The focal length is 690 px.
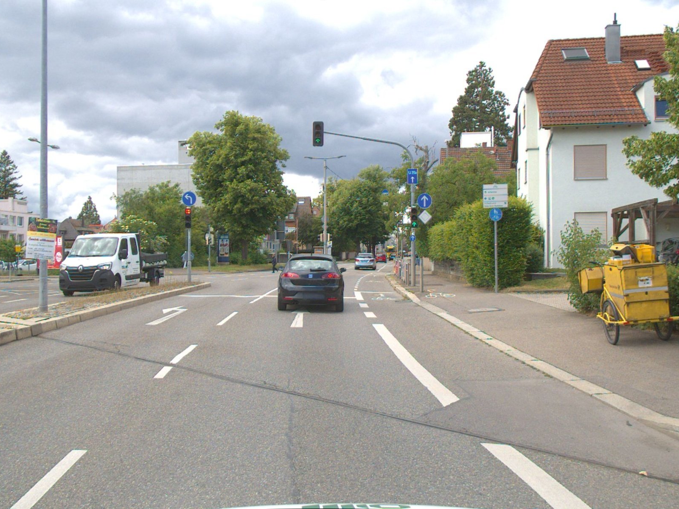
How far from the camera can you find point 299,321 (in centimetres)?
1528

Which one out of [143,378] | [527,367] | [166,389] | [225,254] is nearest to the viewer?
[166,389]

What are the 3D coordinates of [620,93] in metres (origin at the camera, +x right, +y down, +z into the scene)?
(12.29, -6.71, 30.36)

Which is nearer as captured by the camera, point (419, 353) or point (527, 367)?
point (527, 367)

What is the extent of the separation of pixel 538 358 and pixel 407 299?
43.0 ft

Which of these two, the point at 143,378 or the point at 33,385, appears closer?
the point at 33,385

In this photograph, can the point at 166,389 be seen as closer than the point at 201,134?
Yes

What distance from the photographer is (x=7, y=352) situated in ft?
32.8

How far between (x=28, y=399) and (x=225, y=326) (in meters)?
7.19

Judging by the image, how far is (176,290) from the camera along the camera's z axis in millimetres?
24088

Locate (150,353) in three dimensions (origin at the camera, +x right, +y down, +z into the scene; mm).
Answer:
(-2815, 1416, 10164)

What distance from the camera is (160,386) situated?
25.5ft

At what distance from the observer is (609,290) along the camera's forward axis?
1123 cm

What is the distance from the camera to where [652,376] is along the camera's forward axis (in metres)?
8.54

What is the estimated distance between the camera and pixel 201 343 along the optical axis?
37.6ft

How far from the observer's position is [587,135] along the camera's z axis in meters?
28.7

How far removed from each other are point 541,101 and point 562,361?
23.0 meters

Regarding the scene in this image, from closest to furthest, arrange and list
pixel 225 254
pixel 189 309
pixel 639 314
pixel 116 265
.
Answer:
pixel 639 314, pixel 189 309, pixel 116 265, pixel 225 254

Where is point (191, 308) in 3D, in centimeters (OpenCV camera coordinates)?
(-400, 139, 1846)

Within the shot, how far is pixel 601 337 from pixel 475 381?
4.24 meters

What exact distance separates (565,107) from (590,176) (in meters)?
3.14

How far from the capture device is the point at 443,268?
39501 millimetres

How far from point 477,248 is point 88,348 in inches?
662
